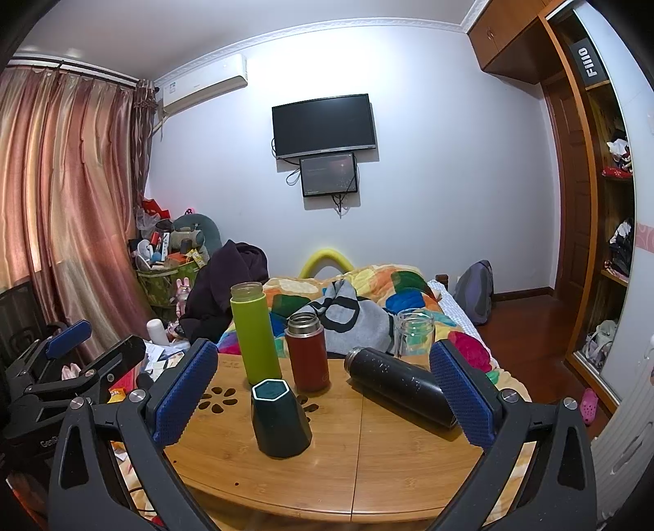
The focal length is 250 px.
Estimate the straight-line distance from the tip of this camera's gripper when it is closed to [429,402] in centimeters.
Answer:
23.8

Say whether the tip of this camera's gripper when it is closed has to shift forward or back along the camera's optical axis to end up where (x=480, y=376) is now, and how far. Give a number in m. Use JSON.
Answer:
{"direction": "back", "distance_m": 0.051}

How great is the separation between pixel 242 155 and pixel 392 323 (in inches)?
71.31

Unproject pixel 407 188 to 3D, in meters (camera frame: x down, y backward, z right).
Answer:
(-0.620, -1.746, 0.648)

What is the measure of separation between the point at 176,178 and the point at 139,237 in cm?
64.7

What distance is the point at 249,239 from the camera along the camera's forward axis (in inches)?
80.18

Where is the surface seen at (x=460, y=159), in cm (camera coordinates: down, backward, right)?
(-87.0, -161.0, 108.7)

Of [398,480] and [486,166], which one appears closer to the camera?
[398,480]

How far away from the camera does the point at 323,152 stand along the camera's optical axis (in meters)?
1.728

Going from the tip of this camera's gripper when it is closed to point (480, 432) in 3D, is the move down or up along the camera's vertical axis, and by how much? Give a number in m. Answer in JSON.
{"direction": "down", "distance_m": 0.019}

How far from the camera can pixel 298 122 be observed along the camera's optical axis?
5.446ft

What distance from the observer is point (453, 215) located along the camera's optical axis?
1743mm

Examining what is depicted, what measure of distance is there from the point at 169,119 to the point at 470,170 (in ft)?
9.063

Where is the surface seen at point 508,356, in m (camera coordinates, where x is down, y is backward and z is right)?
(0.540, -1.203, 1.183)

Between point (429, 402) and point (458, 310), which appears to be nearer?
point (429, 402)

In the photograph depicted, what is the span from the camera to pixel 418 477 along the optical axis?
199mm

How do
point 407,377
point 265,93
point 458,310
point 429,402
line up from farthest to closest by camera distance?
point 265,93 > point 458,310 > point 407,377 > point 429,402

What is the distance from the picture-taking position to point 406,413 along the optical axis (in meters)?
0.312

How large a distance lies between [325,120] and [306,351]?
5.784ft

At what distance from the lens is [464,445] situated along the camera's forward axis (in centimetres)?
22.6

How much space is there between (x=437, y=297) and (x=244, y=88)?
2152mm

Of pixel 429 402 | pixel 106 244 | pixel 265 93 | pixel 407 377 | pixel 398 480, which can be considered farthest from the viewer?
pixel 265 93

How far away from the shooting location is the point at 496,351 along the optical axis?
1283 millimetres

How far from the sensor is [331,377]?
432 mm

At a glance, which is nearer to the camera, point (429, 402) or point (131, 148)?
point (429, 402)

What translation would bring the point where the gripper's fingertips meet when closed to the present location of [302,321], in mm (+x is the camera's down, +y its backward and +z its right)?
(39, -249, -30)

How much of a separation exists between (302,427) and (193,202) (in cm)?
222.1
